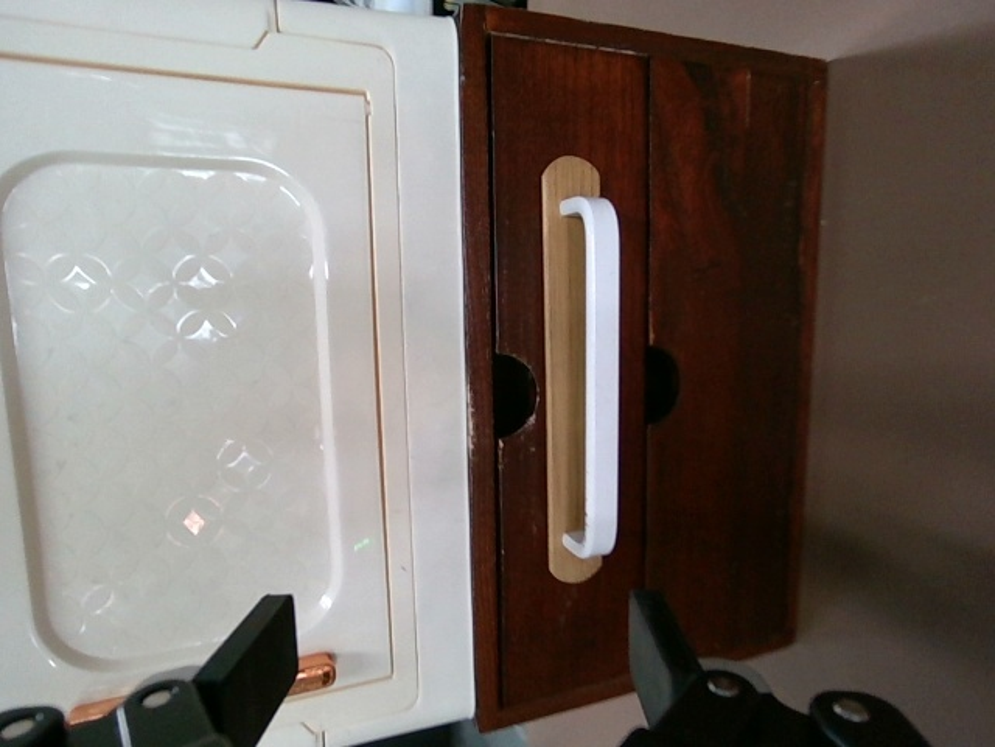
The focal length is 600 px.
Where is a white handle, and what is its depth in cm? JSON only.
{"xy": [588, 543], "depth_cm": 27.7}
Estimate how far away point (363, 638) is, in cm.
28.4
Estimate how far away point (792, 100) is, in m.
0.311
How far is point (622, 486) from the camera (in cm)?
31.1
